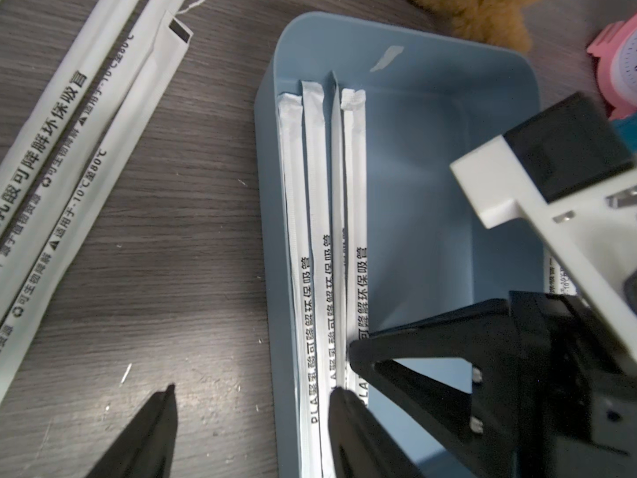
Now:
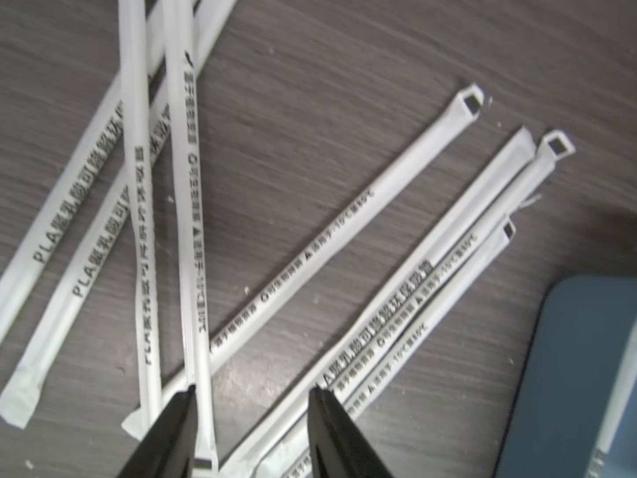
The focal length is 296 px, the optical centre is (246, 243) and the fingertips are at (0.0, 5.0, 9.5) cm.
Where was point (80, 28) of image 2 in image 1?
out of view
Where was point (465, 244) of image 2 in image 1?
[122, 46]
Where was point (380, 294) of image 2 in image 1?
[26, 123]
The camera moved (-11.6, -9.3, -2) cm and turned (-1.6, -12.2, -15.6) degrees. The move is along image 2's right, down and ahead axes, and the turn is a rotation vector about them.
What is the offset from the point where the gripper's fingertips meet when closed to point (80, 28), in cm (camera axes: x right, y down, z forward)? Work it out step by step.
In image 1: out of view, so can't triangulate
Estimated depth ≈ 12.4 cm
Right of the camera ≈ -7.0 cm
Down from the camera ≈ -8.5 cm
Offset = (right, down, depth) − fingertips = (-7.0, -8.5, 12.4) − (0.0, 5.0, 9.5) = (-7.0, -13.5, 2.9) cm
Between the fingers? no
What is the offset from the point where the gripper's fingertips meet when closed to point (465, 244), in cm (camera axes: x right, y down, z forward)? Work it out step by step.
In image 1: (122, 46)
Lens distortion: small
With the camera's turn undone = (122, 46) rotated by (1.6, 12.2, 15.6) degrees = (244, 26)
Disparity in x = 244 − 465 = -221 px
Pixels from centre = 244 − 246 = -2 px
Depth = (focal length × move right − pixels from centre × move ahead) / disparity = (296 × (-11.6) − (-2) × (-2)) / (-221) = (-3433.6 − 4) / (-221) = -3437.6 / (-221) = 15.6 cm
Right of the camera = (x − centre x) × depth / focal length = (465 − 246) × 15.6 / 296 = 11.5 cm
Down from the camera = (y − centre y) × depth / focal length = (244 − 243) × 15.6 / 296 = 0.1 cm
Offset = (right, down, depth) − fingertips = (11.5, 0.1, 15.6) − (0.0, 5.0, 9.5) = (11.5, -4.9, 6.1) cm
Between the fingers? no
